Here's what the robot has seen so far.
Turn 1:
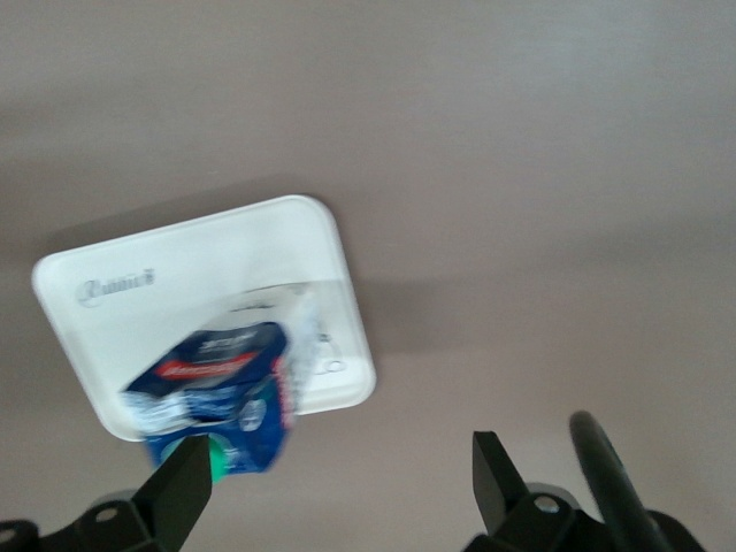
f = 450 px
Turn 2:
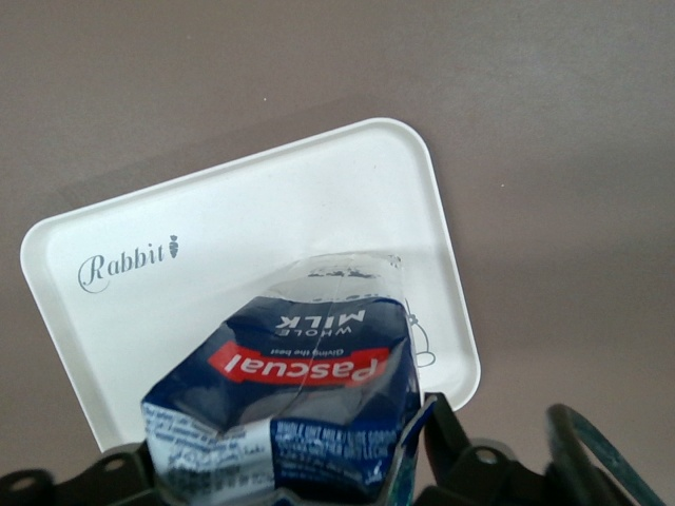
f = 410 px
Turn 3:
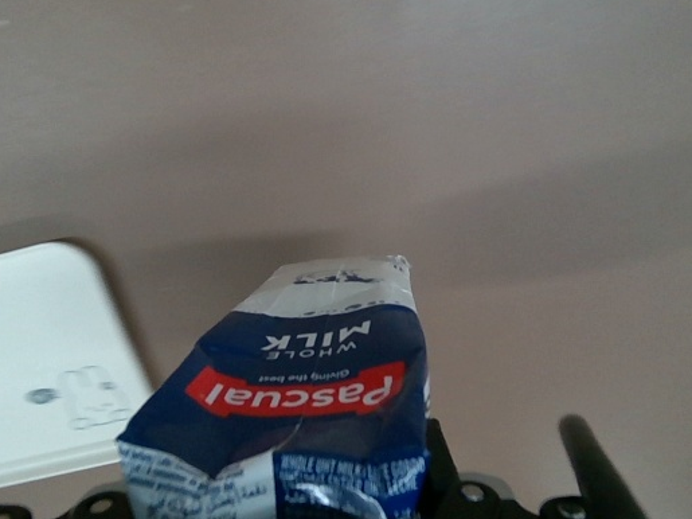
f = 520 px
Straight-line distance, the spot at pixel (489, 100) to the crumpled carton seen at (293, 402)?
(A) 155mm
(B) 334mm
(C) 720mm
(B)
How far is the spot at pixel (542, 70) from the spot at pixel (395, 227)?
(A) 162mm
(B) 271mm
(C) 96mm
(A)
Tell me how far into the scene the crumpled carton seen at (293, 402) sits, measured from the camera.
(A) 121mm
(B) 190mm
(A)
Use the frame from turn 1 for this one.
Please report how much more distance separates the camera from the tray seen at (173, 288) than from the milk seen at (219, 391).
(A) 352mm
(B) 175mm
(B)
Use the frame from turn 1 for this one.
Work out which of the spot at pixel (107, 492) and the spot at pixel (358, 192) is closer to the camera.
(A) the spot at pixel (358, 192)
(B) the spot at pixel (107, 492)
(A)
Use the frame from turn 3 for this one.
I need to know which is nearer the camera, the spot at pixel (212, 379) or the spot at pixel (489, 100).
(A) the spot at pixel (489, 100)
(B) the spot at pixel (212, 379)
(B)
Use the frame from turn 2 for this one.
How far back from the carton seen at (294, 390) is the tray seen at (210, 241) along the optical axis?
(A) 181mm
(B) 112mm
(A)
